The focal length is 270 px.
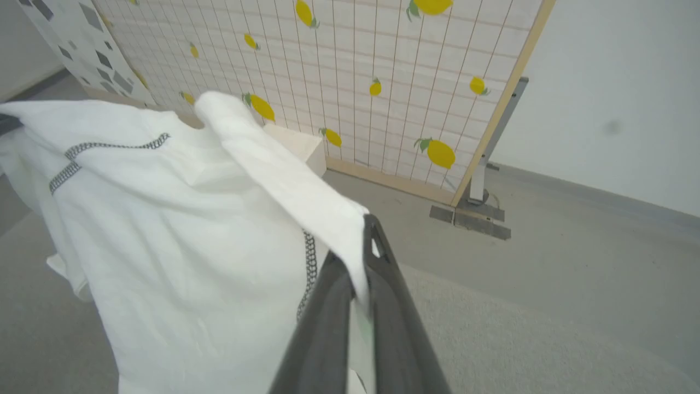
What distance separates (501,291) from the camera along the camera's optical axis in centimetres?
71.1

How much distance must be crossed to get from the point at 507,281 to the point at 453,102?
50.0 cm

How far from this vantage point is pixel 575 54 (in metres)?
0.624

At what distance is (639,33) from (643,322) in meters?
0.695

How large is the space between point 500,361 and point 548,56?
707mm

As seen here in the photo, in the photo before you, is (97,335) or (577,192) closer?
(97,335)

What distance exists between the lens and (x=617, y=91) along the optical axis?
641 mm

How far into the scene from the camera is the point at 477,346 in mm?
321

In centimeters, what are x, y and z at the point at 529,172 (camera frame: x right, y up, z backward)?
(59.9, 7.9, -89.9)

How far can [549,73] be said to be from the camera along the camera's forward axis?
2.209ft

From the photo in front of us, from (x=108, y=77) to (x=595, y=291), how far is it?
1910mm

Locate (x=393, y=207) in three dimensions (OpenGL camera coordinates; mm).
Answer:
(142, -38, -894)

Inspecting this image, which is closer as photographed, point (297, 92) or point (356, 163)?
point (297, 92)

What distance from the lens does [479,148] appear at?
27.37 inches

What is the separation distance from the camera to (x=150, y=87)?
105.5cm

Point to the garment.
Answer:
[181, 229]

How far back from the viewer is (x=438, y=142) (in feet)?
2.388
